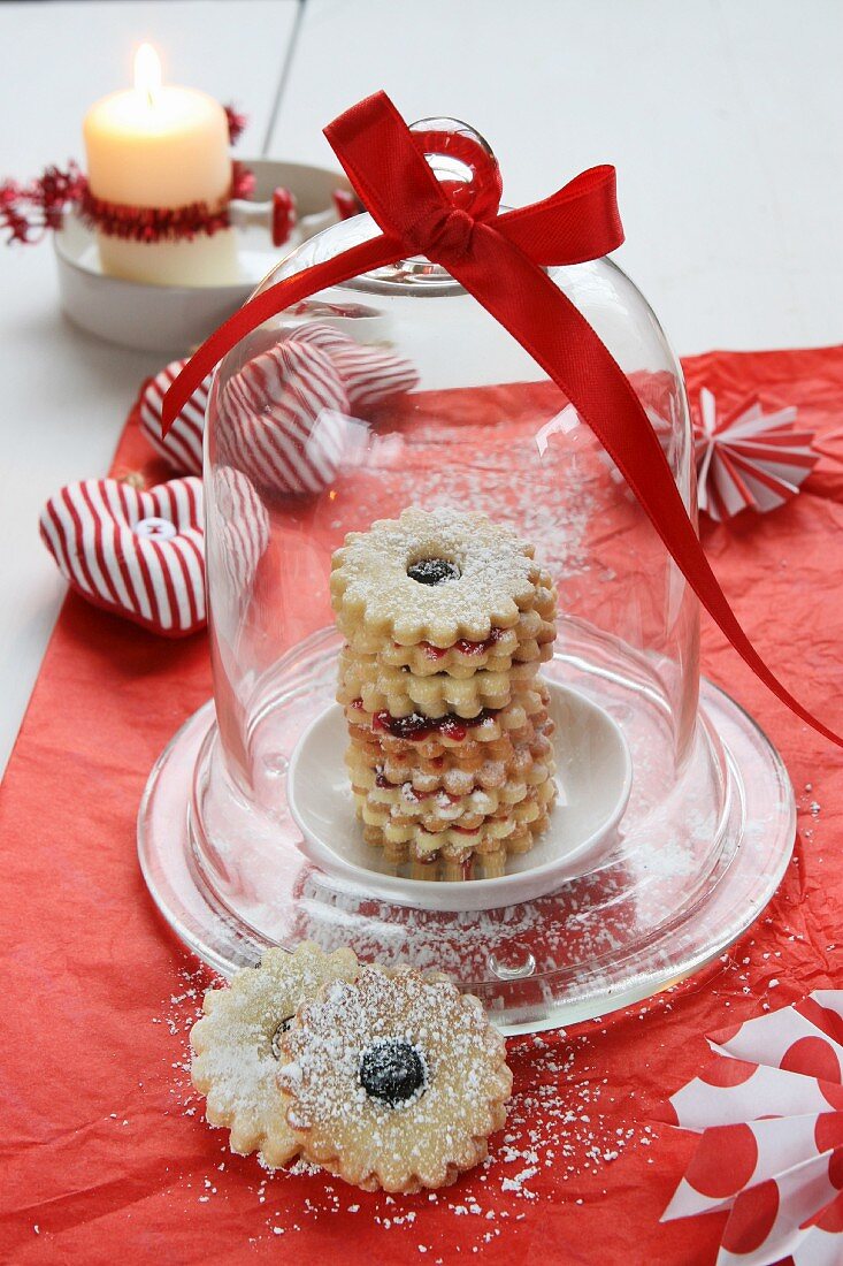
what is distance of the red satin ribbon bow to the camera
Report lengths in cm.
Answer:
about 59.2 centimetres
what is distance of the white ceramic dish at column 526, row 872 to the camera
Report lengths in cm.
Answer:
about 59.8 centimetres
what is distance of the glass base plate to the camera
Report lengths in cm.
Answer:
about 60.1 centimetres
